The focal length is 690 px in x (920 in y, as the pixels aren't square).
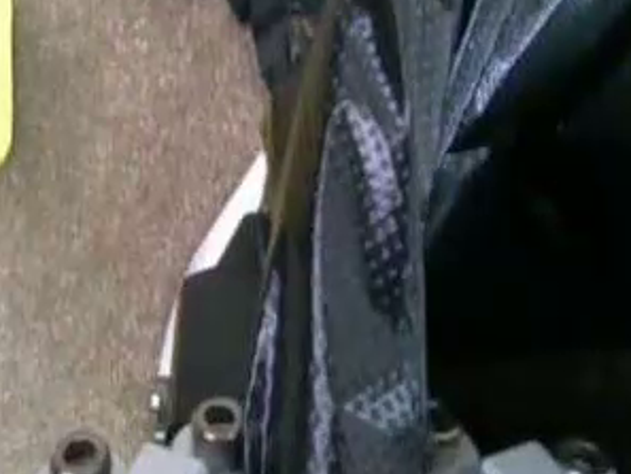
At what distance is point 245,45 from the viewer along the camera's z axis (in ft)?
1.187

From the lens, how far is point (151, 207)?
32.1cm

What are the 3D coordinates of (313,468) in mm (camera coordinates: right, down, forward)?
(0, 23, 91)

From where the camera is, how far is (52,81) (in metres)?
0.306

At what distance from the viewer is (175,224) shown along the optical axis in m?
0.325

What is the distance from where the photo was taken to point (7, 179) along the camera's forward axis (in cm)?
28.8

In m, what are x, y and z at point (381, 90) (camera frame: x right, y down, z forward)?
(0.009, -0.016, 0.101)

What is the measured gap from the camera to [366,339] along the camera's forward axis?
9.5cm

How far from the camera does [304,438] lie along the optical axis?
0.092 metres

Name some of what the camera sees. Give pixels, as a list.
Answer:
- garbage bag (606, 62)

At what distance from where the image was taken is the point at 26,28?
0.303 meters
